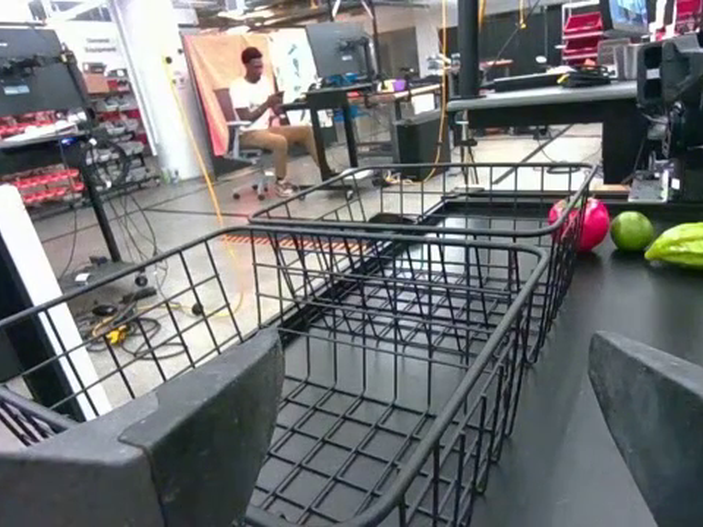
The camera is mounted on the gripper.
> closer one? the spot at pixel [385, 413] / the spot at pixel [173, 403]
The spot at pixel [173, 403]
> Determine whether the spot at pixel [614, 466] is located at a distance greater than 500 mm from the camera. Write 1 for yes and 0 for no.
0
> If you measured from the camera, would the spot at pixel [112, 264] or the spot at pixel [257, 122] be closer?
The spot at pixel [112, 264]
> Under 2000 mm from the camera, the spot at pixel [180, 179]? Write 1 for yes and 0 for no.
0
